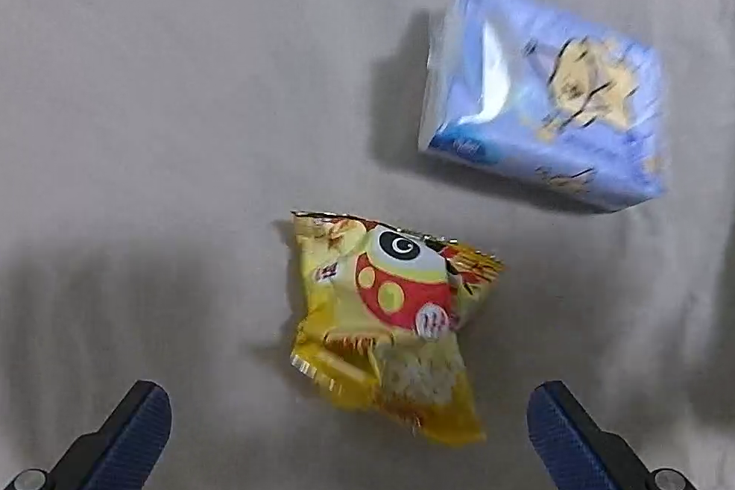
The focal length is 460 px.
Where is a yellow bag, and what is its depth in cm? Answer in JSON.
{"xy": [390, 297], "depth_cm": 14.3}
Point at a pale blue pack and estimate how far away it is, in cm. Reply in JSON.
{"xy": [536, 95], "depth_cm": 14.3}
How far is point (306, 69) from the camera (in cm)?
16.5
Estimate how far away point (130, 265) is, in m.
0.168
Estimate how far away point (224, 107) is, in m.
0.165
